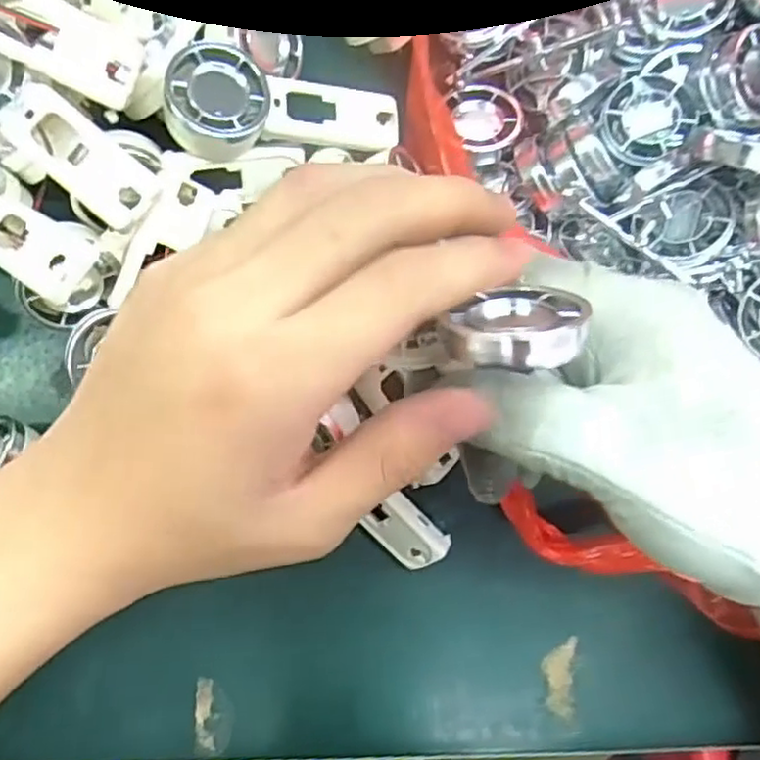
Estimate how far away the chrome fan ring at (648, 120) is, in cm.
28.9
